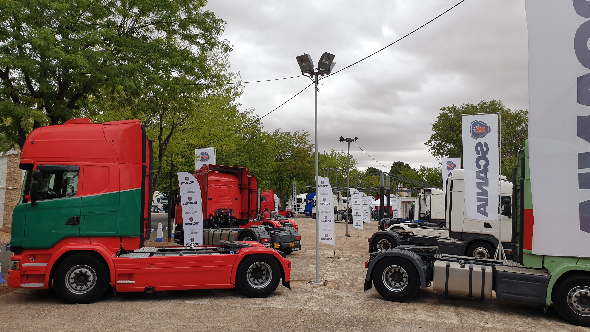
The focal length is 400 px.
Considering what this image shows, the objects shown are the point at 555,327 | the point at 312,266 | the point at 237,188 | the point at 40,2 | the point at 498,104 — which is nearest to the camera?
the point at 555,327

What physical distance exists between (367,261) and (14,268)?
21.1ft

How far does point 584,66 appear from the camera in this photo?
6258 millimetres

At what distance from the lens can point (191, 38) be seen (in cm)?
1388

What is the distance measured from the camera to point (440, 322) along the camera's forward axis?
625 centimetres

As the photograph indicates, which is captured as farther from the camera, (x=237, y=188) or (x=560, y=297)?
(x=237, y=188)

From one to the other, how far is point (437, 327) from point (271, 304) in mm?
2778

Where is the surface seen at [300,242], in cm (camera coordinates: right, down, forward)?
(18, 280, 1456)

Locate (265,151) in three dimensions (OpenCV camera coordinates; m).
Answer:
(-2.79, -1.40, 37.62)

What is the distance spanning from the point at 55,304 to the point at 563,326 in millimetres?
8333

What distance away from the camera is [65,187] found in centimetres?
715

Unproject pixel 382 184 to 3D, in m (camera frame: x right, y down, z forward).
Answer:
(6.66, 1.43, 30.53)

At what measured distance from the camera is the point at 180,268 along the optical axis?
24.0ft

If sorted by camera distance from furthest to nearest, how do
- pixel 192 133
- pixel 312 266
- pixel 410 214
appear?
pixel 410 214 → pixel 192 133 → pixel 312 266

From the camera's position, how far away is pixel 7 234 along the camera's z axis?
58.3ft

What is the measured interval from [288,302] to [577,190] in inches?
200

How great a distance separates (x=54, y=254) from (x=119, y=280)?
1.17 metres

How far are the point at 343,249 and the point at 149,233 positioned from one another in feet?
31.9

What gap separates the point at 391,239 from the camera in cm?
1403

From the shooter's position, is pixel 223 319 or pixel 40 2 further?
pixel 40 2

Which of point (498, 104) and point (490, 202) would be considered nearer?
point (490, 202)

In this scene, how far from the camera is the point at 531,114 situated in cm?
649

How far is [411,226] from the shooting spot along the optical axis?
1639 centimetres
